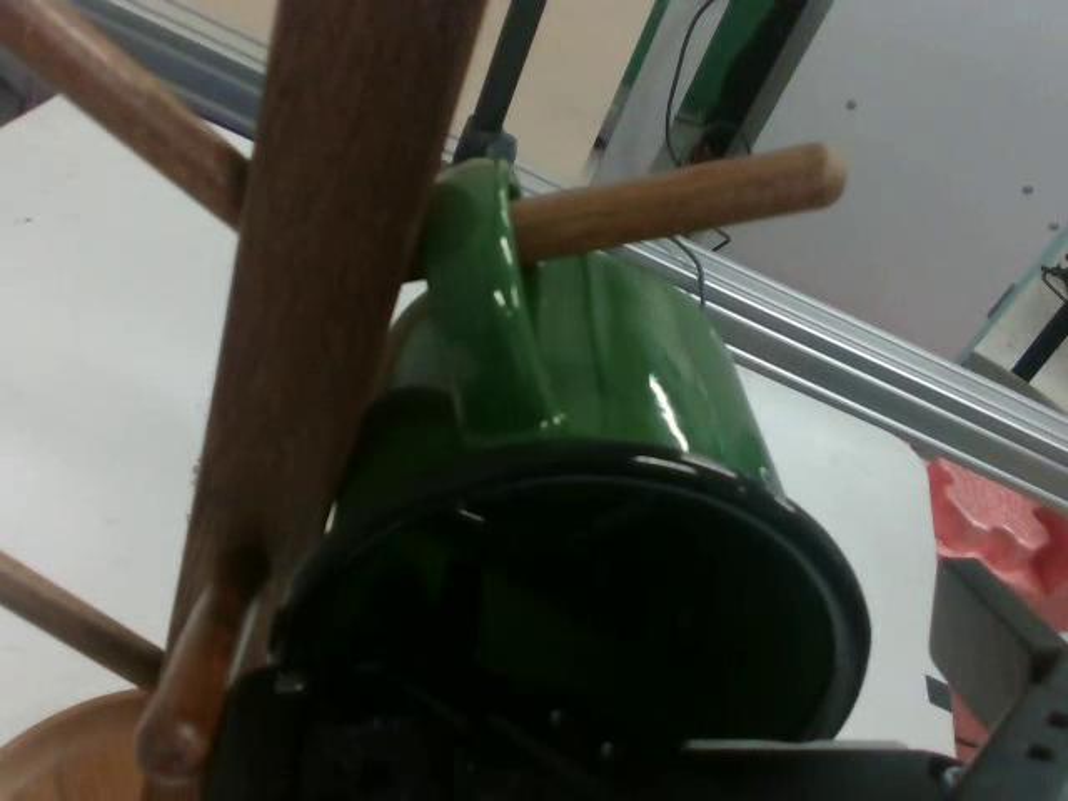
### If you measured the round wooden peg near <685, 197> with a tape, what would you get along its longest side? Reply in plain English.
It's 42 millimeters long.

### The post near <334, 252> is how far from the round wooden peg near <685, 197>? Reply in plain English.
I'd say 45 millimeters.

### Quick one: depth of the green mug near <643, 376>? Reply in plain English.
It's roughly 156 millimeters from the lens.

